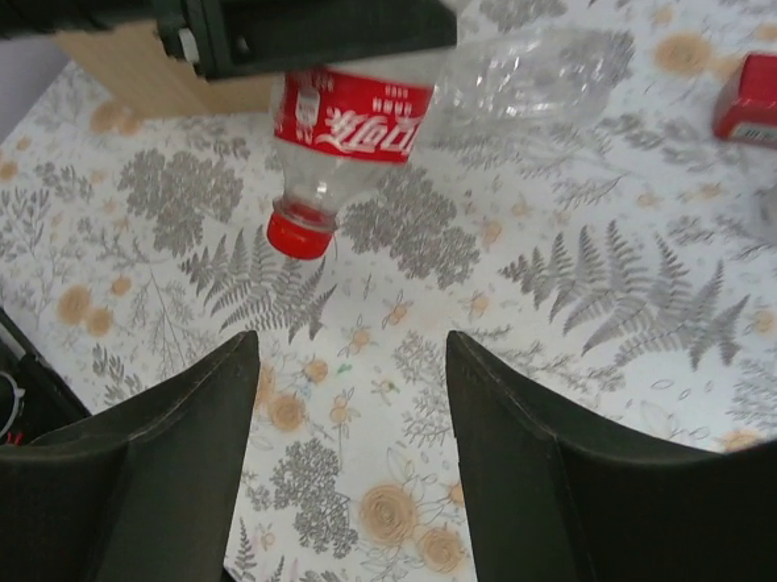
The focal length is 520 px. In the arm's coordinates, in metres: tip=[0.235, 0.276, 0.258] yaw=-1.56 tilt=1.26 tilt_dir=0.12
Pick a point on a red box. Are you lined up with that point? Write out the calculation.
Red box: pixel (746, 107)
Going straight down, the gripper lands at: (458, 424)
Gap right in the image ~ 0.203 m
Gap up in the image ~ 0.189 m
Image right, in the arm's axes = (cos(yaw), sin(yaw)) = (cos(-1.56), sin(-1.56)) = (0.011, -1.000)
Image up, in the arm's axes = (-sin(yaw), cos(yaw)) = (1.000, 0.011)
Move = gap right * image right + gap up * image up = 0.203 * (0.011, -1.000) + 0.189 * (1.000, 0.011) = (0.191, -0.201) m
Target = tip + move = (0.235, 0.276) + (0.191, -0.201) = (0.426, 0.075) m
Length of the move = sqrt(0.191**2 + (-0.201)**2) = 0.277 m
Lined up (within 0.02 m)? 0.277 >= 0.02, so no
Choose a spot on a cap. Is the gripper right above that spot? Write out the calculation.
Cap: pixel (295, 240)
Going straight down, the gripper lands at: (458, 424)
Gap right in the image ~ -0.043 m
Gap up in the image ~ 0.062 m
Image right, in the arm's axes = (cos(yaw), sin(yaw)) = (cos(-1.56), sin(-1.56)) = (0.011, -1.000)
Image up, in the arm's axes = (-sin(yaw), cos(yaw)) = (1.000, 0.011)
Move = gap right * image right + gap up * image up = -0.043 * (0.011, -1.000) + 0.062 * (1.000, 0.011) = (0.062, 0.044) m
Target = tip + move = (0.235, 0.276) + (0.062, 0.044) = (0.297, 0.320) m
Length of the move = sqrt(0.062**2 + 0.044**2) = 0.076 m
Lined up (within 0.02 m)? 0.076 >= 0.02, so no
